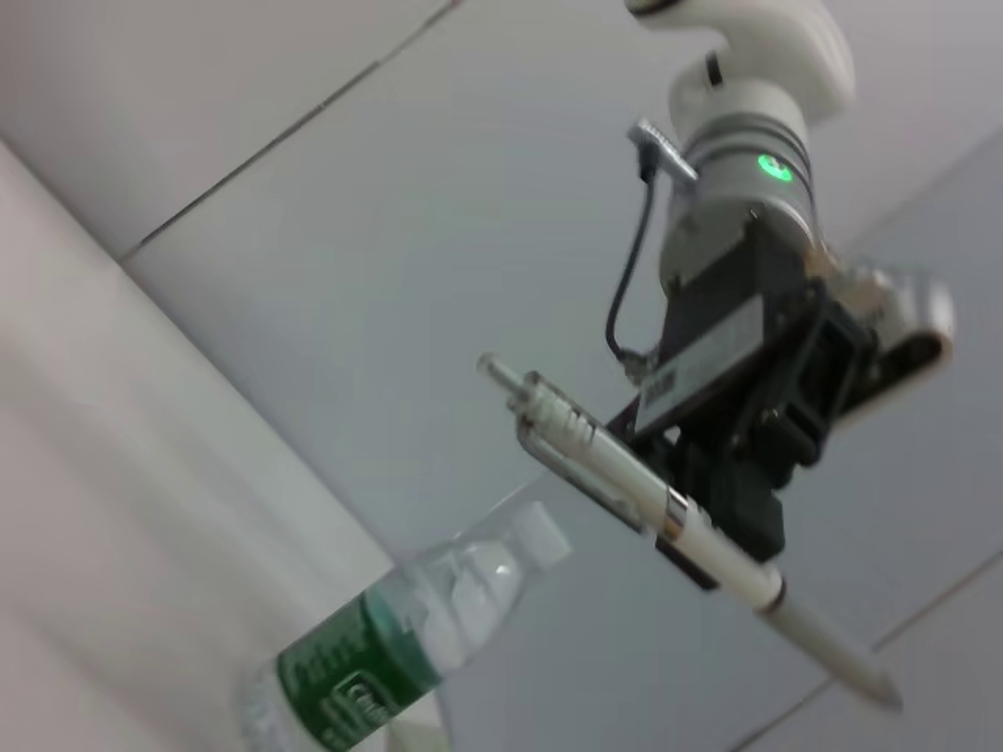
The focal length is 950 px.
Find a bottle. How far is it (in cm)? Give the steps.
Pixel: (412, 627)
Edges: (368, 589), (437, 683)
Size in pixels = √((437 − 368)² + (683 − 589)²) = 117 px
Real size ≈ 5.6 cm
Depth = focal length × real size ÷ size in pixels = 950 × 5.6 ÷ 117 = 45.5 cm
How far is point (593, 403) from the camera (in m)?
0.939
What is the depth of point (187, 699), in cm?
43.8
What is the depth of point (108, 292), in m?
0.706
